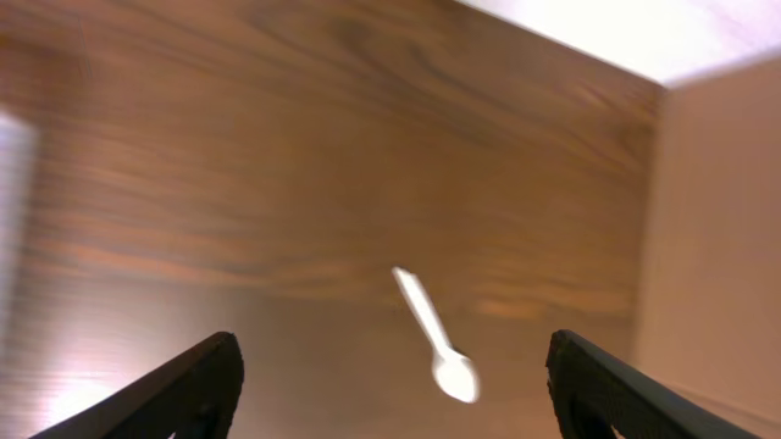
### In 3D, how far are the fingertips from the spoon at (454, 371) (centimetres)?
38.2 centimetres

